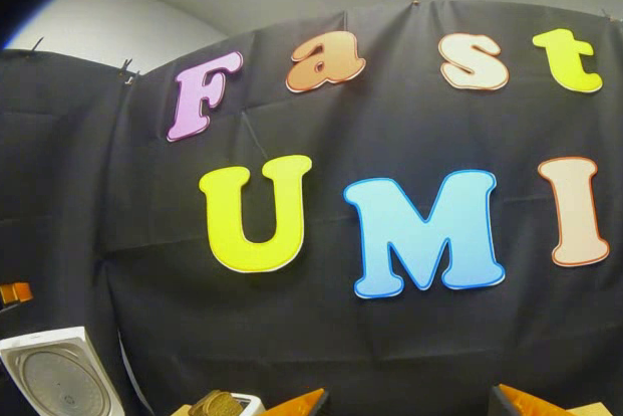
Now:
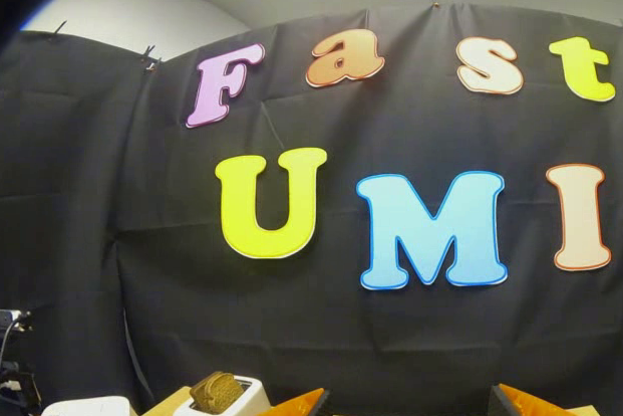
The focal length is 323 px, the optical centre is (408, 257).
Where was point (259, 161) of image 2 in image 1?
[243, 172]
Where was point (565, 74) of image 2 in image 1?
[550, 67]
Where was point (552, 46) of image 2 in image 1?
[535, 39]
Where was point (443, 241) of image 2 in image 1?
[437, 244]
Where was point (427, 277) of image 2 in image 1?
[423, 282]
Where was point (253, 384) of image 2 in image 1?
[252, 401]
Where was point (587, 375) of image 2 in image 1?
[592, 372]
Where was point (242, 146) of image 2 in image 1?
[225, 157]
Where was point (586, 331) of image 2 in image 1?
[589, 327]
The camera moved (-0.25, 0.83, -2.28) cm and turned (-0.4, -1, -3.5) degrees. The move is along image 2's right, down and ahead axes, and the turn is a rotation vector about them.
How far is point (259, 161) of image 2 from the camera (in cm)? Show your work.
In image 1: (243, 172)
Lens distortion: too large to triangulate
Depth ≈ 77.0 cm
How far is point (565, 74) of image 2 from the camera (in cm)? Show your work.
In image 1: (550, 67)
Lens distortion: too large to triangulate
Depth ≈ 73.5 cm
